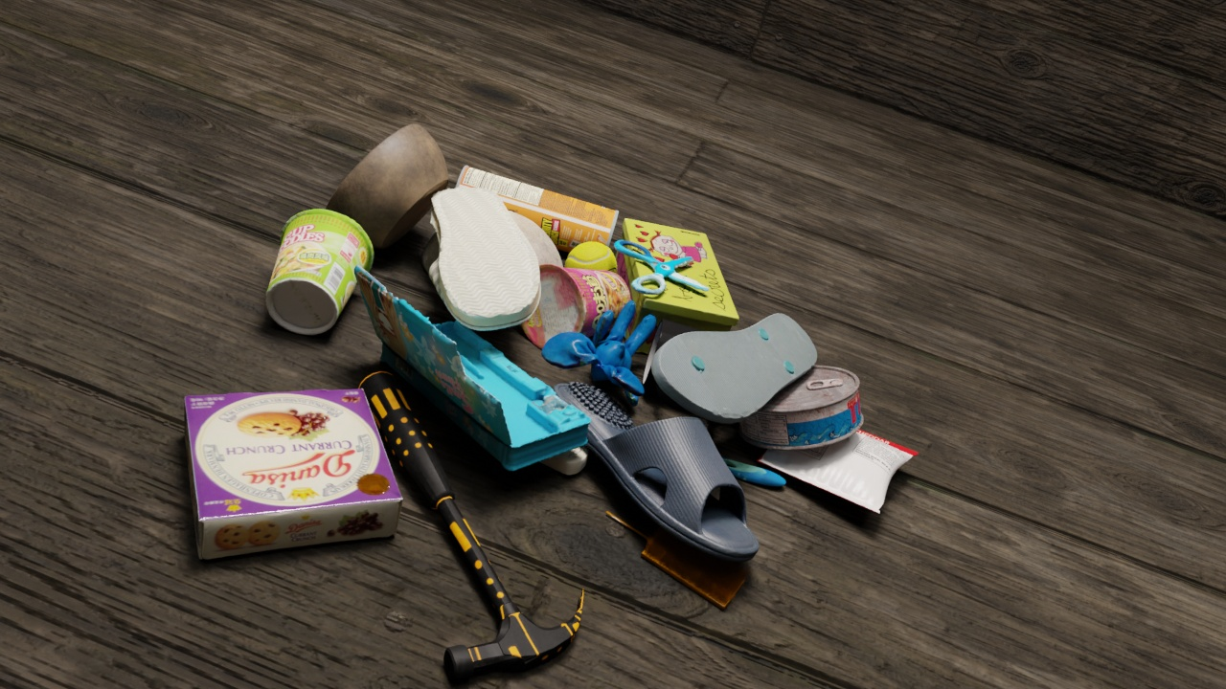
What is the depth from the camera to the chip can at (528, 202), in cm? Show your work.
Edge pixels: (455, 186), (613, 233)
Actual span parallel to the image plane ≈ 22.4 cm
Apparent span = √((613 − 455)² + (233 − 186)²) = 165 px
Focal length ≈ 880 px
Depth = focal length × actual span / apparent span = 880 × 22.4 / 165 = 119.5 cm
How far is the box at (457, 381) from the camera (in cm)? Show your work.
Edge pixels: (356, 270), (580, 447)
Actual span parallel to the image plane ≈ 26.2 cm
Apparent span = √((580 − 356)² + (447 − 270)²) = 285 px
Depth = focal length × actual span / apparent span = 880 × 26.2 / 285 = 80.9 cm
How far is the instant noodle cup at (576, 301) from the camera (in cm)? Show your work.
Edge pixels: (521, 326), (629, 287)
Actual span parallel to the image plane ≈ 13.1 cm
Apparent span = √((629 − 521)² + (326 − 287)²) = 115 px
Depth = focal length × actual span / apparent span = 880 × 13.1 / 115 = 100.2 cm
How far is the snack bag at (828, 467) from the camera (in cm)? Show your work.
Edge pixels: (764, 451), (884, 503)
Actual span parallel to the image plane ≈ 13.7 cm
Apparent span = √((884 − 764)² + (503 − 451)²) = 131 px
Depth = focal length × actual span / apparent span = 880 × 13.7 / 131 = 92.0 cm
